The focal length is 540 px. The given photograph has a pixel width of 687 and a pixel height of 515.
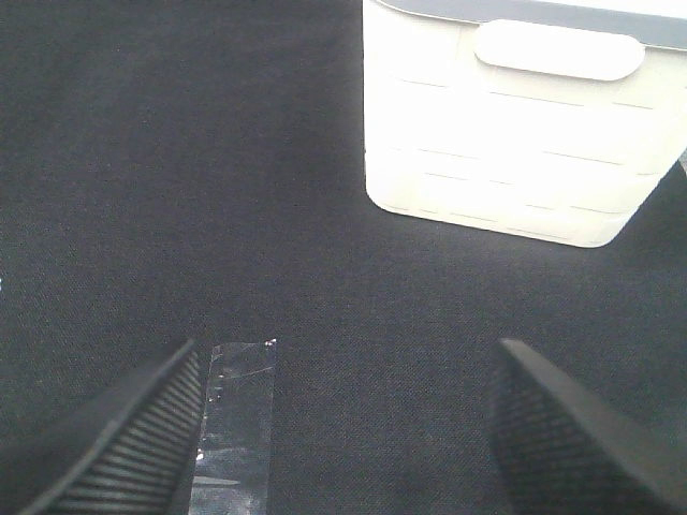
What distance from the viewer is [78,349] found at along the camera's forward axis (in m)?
0.370

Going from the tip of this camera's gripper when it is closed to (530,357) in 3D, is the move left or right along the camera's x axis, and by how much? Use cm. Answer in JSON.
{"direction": "right", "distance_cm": 3.7}

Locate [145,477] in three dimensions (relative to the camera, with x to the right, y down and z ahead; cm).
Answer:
(-3.3, 4.0, 9.0)

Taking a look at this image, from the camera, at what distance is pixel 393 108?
356 mm

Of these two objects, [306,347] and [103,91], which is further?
[103,91]

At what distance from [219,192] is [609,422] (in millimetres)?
414

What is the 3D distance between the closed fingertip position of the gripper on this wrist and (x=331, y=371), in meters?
0.252

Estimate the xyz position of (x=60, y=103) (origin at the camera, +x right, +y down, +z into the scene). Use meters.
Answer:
(-0.277, -0.133, 0.530)

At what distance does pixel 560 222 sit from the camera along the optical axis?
1.353ft

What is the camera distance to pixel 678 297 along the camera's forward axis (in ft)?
1.350

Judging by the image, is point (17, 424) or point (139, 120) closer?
point (17, 424)

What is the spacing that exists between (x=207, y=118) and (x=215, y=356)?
25.5cm

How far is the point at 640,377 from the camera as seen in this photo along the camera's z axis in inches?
14.57

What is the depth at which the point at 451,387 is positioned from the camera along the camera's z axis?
0.361m

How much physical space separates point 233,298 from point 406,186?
158 millimetres

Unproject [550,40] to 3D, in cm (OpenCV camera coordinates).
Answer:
(10.8, -10.4, 28.4)

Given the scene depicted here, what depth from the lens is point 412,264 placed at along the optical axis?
42.3 cm

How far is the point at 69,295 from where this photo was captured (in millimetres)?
396

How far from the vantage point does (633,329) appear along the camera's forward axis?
0.393 meters

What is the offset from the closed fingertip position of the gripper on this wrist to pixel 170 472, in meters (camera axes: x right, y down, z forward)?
(-0.033, 0.012, -0.019)

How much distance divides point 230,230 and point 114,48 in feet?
0.972

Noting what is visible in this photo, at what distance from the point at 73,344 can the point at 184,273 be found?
8.8 cm

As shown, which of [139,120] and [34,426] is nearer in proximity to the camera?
[34,426]

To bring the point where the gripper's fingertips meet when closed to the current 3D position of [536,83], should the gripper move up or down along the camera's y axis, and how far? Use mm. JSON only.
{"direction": "up", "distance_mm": 122}

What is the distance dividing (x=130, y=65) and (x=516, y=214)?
424 mm
